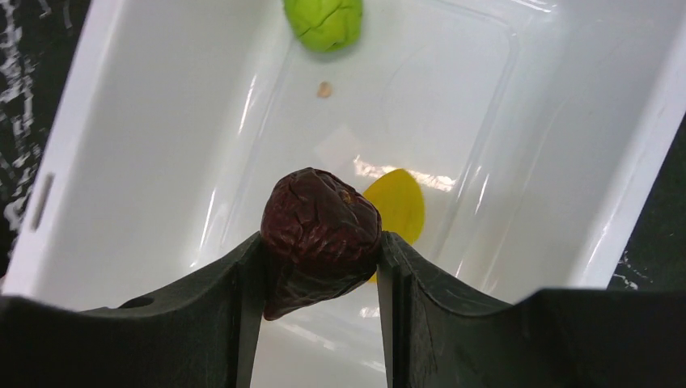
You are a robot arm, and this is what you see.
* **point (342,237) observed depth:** 116 mm
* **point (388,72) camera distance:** 321 mm
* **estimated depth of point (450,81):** 312 mm
